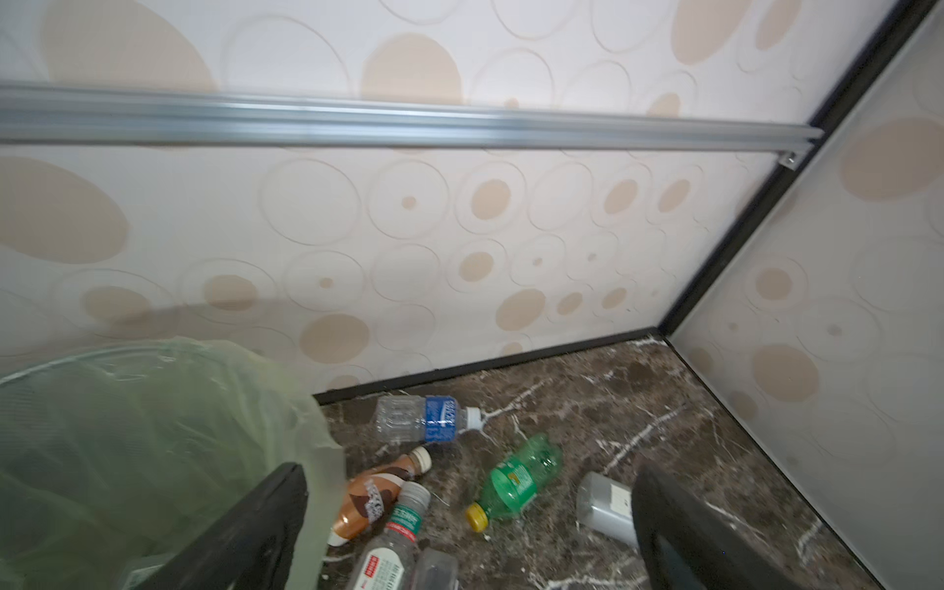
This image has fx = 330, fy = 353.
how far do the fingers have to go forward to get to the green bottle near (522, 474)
Roughly 24.3 centimeters.
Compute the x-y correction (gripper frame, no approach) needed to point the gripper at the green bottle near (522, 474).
You'd move 8.0 centimeters right and 32.5 centimeters down.
